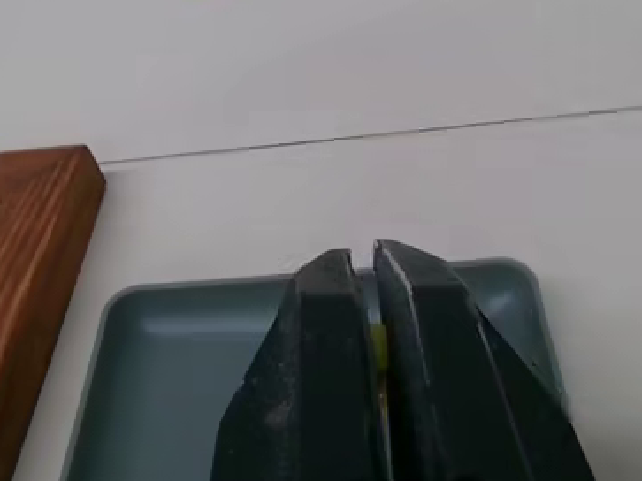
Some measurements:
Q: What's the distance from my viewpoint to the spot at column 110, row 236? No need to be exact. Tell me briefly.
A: Measured from the camera, the spot at column 110, row 236 is 18 centimetres away.
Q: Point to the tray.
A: column 156, row 382
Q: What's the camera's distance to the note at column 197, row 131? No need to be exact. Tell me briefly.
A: I can't find the note in this picture.
